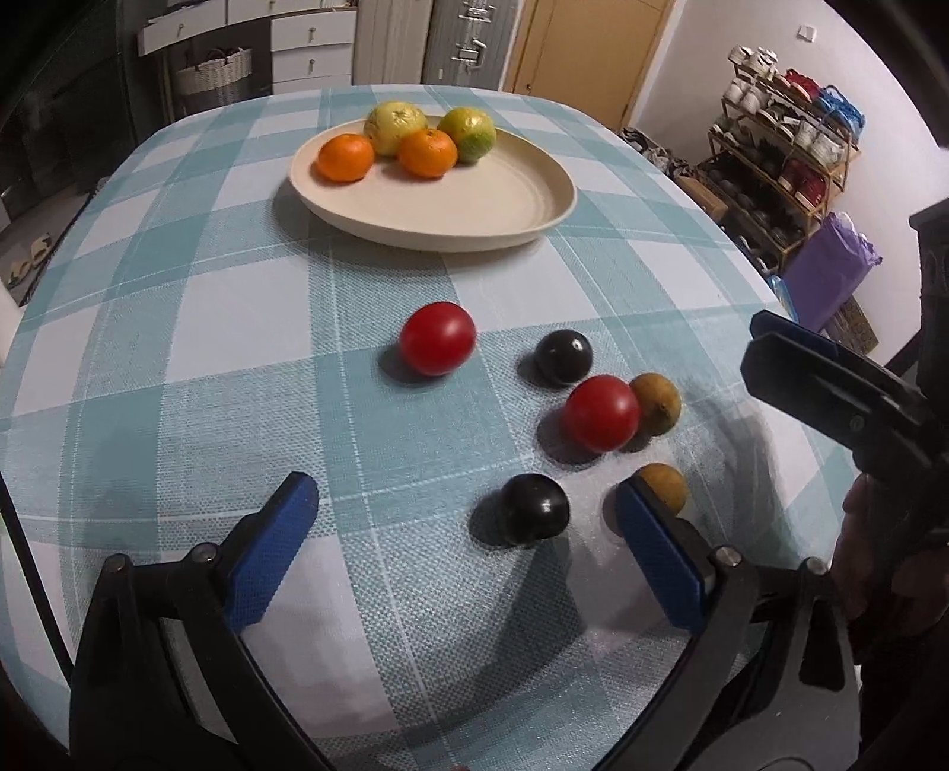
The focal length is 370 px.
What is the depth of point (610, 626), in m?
0.11
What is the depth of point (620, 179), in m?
0.33
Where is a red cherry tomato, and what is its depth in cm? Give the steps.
Pixel: (436, 341)
Opposite edges: (411, 364), (464, 311)
Apparent span = √((464 - 411)² + (364 - 311)²) = 75 px
True span ≈ 3.0 cm
Distance from the camera = focal length × true span / apparent span = 370 × 3.0 / 75 = 14.8 cm
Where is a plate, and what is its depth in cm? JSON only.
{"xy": [499, 201], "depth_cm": 23.9}
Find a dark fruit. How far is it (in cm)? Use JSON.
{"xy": [535, 507], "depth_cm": 11.2}
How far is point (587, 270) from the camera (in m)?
0.22
